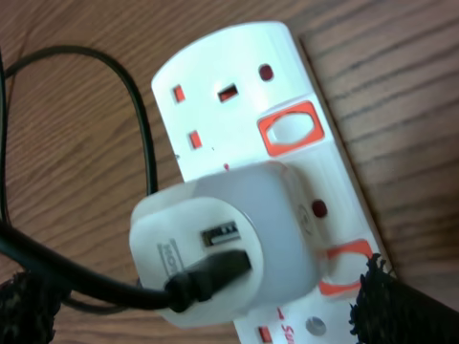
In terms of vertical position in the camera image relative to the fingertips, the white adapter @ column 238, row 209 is further up.
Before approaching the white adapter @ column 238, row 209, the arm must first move 8 millimetres right and 23 millimetres up.
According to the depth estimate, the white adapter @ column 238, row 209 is 91 millimetres from the camera.
